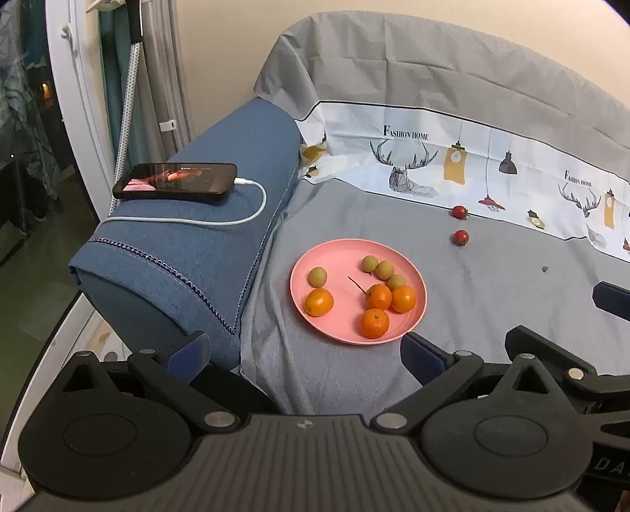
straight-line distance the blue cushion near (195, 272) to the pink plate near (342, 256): 25.9 cm
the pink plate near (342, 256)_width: 19.8 cm
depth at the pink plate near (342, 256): 47.4 cm
